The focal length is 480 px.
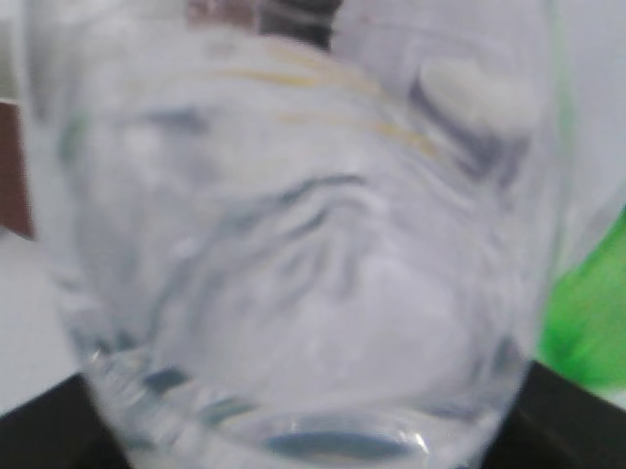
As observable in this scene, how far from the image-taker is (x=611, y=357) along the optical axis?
0.723 feet

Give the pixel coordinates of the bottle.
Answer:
[294,234]
